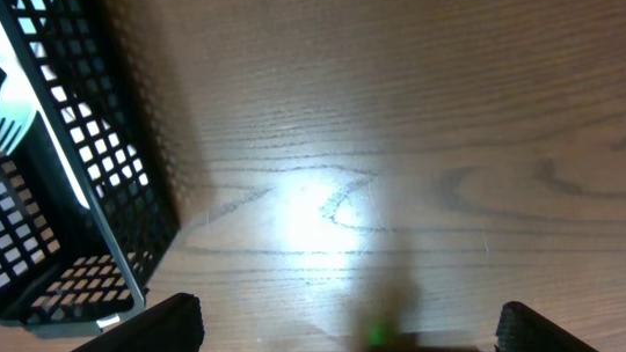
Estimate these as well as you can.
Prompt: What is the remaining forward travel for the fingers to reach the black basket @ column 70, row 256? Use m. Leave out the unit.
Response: 0.199

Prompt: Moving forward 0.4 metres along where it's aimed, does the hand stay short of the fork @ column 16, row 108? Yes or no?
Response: No.

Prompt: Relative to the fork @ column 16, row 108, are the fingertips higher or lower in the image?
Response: Lower.

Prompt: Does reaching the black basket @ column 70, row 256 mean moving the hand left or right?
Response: left

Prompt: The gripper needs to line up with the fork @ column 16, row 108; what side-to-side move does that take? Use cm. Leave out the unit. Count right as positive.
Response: -24.1

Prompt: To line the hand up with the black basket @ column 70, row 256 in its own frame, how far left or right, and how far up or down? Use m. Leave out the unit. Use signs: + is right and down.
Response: [-0.243, 0.118]

